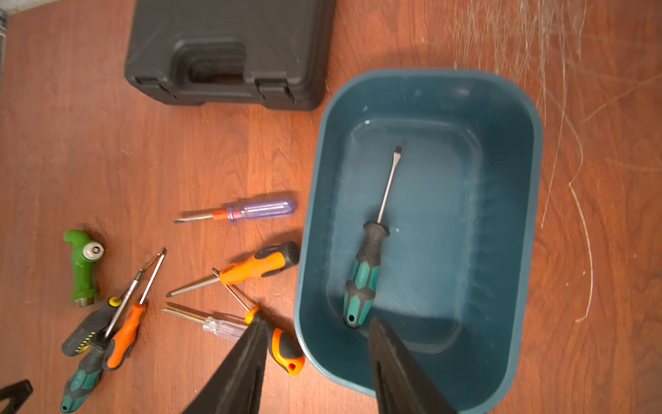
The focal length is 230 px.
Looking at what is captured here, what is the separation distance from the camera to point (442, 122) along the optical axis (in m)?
0.234

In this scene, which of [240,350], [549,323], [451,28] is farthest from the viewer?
[451,28]

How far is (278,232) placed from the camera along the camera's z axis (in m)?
0.274

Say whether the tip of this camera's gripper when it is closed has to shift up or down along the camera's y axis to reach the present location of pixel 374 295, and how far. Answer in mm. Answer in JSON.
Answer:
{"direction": "down", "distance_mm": 31}

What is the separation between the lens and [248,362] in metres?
0.075

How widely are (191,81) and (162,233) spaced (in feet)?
0.609

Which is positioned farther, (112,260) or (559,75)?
(112,260)

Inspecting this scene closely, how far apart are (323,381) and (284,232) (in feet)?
0.514

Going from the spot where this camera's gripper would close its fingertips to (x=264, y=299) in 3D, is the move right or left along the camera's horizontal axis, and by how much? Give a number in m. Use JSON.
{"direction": "left", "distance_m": 0.069}

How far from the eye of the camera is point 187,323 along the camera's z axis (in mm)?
296

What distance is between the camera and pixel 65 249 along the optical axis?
35.2cm

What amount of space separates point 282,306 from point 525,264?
227 mm

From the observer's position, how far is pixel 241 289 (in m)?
0.280

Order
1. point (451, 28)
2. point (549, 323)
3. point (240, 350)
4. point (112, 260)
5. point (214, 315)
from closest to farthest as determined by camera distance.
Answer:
point (240, 350)
point (549, 323)
point (451, 28)
point (214, 315)
point (112, 260)

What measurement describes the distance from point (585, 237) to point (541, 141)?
0.113 m

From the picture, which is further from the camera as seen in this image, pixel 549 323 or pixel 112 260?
pixel 112 260

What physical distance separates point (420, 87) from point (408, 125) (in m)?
0.045

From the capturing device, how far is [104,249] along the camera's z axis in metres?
0.334

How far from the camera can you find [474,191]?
0.735 feet

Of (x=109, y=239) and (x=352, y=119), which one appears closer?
(x=352, y=119)

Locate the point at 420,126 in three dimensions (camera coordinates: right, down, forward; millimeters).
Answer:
(101, -76, 241)

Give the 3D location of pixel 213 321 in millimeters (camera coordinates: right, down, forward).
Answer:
(-131, 130, 277)

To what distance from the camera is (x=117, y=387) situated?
31.6 centimetres

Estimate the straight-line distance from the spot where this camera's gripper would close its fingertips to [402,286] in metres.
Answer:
0.165

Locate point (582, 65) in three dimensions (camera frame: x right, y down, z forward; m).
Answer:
(0.241, -0.120, 0.214)

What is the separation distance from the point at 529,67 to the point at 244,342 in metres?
0.318

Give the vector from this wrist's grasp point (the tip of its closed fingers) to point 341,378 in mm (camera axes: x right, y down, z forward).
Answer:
(14, 79, 90)
